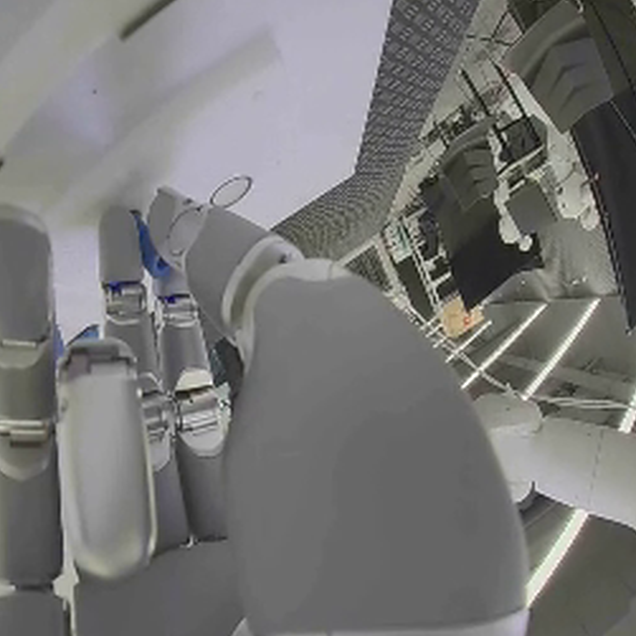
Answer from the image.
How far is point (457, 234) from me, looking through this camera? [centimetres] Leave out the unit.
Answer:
241.3
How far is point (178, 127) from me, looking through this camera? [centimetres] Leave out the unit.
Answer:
9.4
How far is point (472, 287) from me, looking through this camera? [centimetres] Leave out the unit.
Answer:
242.6
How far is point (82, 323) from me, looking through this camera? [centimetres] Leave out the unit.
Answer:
16.2
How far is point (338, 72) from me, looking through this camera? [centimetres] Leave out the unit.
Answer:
11.7
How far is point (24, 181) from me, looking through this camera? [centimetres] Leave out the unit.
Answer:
6.6
